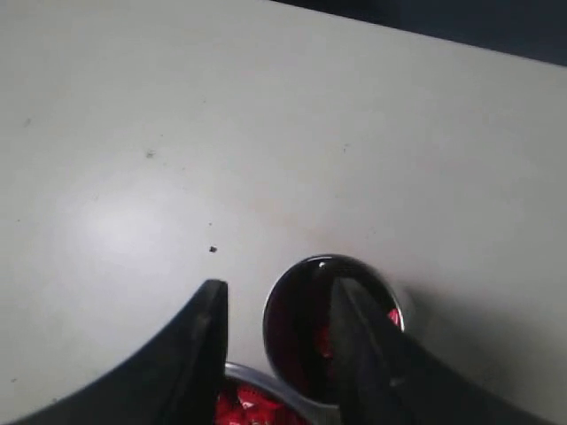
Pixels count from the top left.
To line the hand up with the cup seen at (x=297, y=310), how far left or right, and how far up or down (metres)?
0.009 m to the right and 0.065 m down

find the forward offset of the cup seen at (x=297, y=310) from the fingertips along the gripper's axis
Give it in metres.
0.091 m

